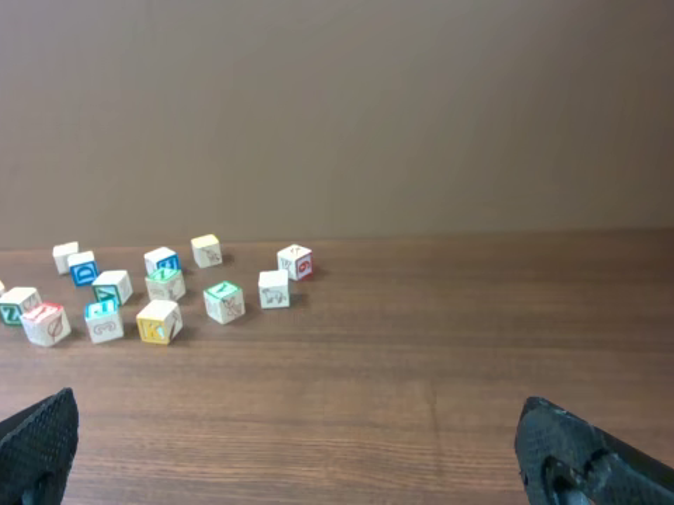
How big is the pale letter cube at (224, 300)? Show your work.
Real span ~ 3.9 cm
Edge pixels: (221, 284), (228, 321)
Apparent span = sqrt((228 - 221)**2 + (321 - 284)**2) = 38 px
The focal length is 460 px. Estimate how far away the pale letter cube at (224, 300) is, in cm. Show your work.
Distance from the camera = focal length * real span / apparent span = 460 * 3.9 / 38 = 47.2 cm
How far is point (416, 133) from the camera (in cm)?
57.9
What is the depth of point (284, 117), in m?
0.58
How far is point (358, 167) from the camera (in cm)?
60.4
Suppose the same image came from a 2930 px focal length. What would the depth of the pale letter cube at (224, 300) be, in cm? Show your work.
Distance from the camera = focal length * real span / apparent span = 2930 * 3.9 / 38 = 300.7 cm
